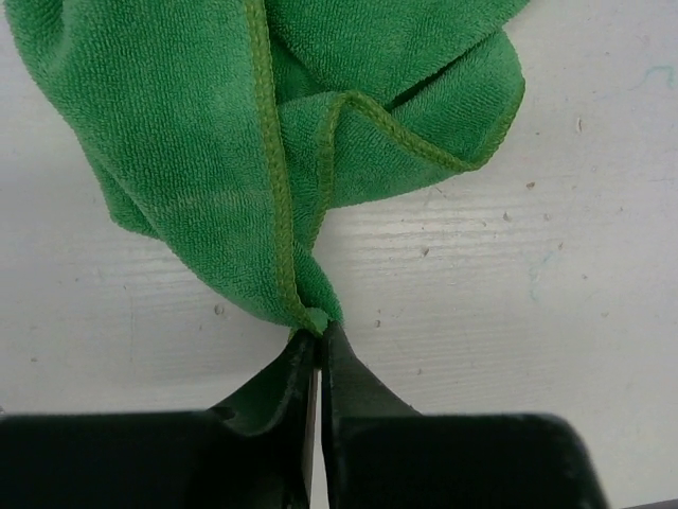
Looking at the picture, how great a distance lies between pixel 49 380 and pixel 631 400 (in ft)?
0.853

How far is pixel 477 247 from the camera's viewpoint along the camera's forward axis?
0.545ft

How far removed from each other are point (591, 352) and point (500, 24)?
0.147 metres

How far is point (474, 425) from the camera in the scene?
0.109 feet

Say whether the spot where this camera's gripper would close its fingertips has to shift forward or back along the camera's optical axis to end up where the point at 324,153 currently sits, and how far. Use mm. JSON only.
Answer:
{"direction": "back", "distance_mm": 25}

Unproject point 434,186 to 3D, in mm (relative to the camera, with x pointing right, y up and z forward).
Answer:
(34, 27, 156)

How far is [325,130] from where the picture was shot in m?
0.119

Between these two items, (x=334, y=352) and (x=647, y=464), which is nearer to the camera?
(x=334, y=352)

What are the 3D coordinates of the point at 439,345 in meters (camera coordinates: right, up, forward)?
(0.040, -0.037, 0.177)

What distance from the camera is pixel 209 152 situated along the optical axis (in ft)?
0.395

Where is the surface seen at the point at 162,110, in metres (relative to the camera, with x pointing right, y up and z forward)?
(-0.052, 0.042, 0.116)

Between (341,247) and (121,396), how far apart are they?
0.106 meters

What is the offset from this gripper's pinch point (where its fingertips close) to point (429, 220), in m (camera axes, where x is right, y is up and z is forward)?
(0.041, 0.039, 0.012)

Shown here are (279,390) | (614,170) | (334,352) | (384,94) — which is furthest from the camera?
(614,170)

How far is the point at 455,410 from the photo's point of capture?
18.8 centimetres

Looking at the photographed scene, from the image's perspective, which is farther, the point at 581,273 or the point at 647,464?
the point at 647,464

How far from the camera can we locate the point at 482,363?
183mm

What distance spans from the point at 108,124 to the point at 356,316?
107 millimetres

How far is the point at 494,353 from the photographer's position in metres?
0.182

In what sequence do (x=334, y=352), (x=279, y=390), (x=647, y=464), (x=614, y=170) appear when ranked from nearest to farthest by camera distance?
1. (x=279, y=390)
2. (x=334, y=352)
3. (x=614, y=170)
4. (x=647, y=464)

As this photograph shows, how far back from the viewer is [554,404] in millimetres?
195

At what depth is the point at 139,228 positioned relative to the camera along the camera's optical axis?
13.6cm

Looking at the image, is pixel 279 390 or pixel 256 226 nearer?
pixel 279 390

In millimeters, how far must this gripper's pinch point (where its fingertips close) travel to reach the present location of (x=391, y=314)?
34

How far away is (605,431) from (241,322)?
0.187 metres

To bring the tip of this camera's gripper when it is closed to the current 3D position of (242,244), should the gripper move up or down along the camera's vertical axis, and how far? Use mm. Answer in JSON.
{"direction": "up", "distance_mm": 29}

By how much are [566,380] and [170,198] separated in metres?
0.186
